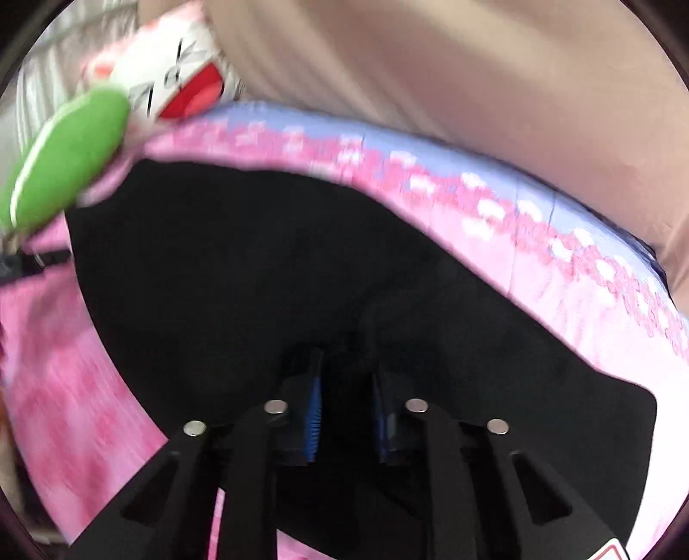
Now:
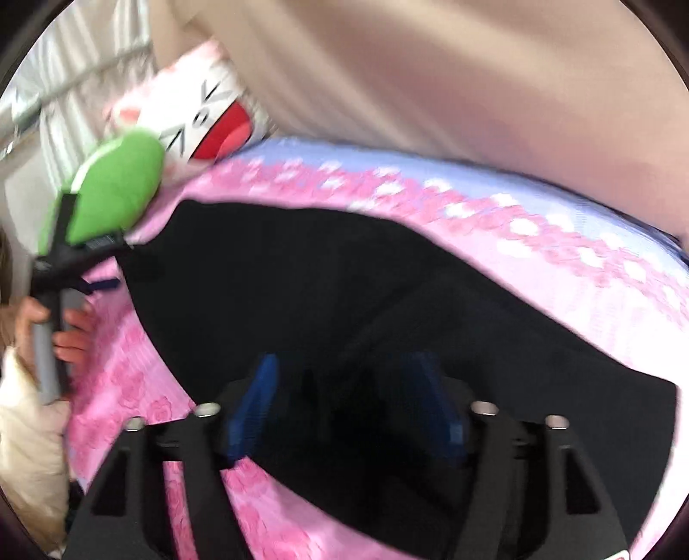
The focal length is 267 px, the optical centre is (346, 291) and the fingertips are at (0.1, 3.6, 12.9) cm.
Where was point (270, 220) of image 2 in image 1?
[224, 184]
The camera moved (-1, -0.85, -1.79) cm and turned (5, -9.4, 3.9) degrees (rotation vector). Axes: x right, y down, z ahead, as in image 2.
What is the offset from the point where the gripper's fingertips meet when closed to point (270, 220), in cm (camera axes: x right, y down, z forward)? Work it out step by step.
Match in image 1: (224, 184)
Lens distortion: too large to triangulate
Depth by eye: about 27.1 cm
Right of the camera: about -8.1 cm
Down from the camera: about -7.6 cm
Offset = (right, down, depth) - fingertips = (-8.1, -7.6, 27.1) - (0.1, 3.6, 12.9) = (-8.2, -11.2, 14.2) cm
If I closed now, would that point be between the fingertips? no
